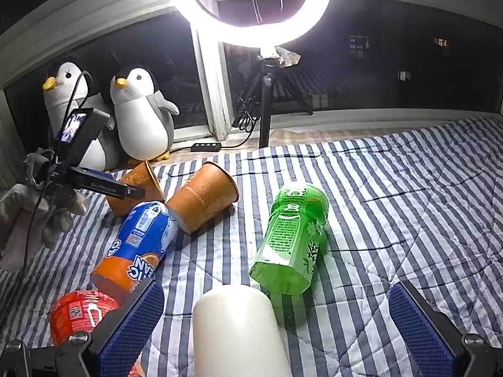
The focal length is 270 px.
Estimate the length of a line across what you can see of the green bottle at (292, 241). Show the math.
Physical size ≈ 12.5 cm
Endpoints: (276, 292), (312, 184)
Size in pixels = √((312 - 276)² + (292 - 184)²) = 114 px
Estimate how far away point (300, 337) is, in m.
0.232
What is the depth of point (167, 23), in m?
0.458
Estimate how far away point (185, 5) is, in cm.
34.5
